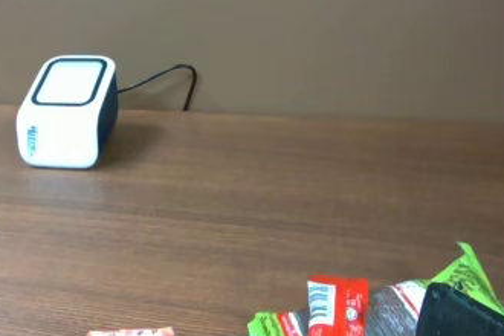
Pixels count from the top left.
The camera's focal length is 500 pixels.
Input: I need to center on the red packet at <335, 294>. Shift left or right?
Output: It's right for the red packet at <335, 294>.
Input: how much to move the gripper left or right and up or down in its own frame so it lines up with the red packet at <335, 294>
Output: Go 3.4 in to the right and 5.1 in down.
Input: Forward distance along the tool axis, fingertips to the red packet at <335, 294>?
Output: 5.5 in from the fingertips.
